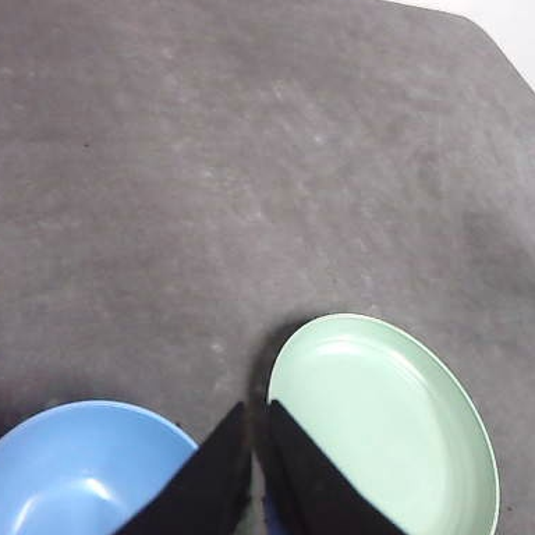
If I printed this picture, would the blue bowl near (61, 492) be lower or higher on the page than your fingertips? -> lower
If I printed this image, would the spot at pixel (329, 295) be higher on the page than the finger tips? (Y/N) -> Y
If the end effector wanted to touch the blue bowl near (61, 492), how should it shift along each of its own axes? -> left by 109 millimeters, down by 165 millimeters and forward by 177 millimeters
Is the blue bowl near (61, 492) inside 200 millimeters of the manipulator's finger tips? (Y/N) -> N
